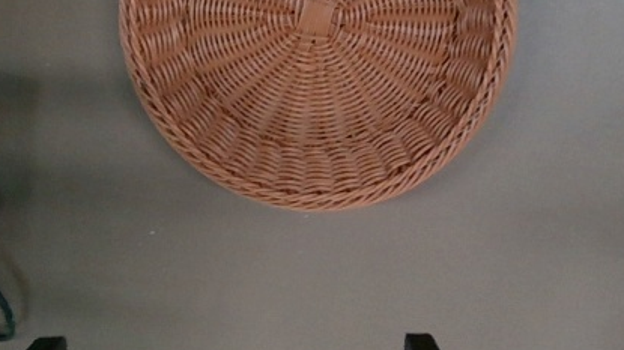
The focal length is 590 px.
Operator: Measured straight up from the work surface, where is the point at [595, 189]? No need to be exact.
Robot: 0 cm
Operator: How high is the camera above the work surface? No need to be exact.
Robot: 49 cm
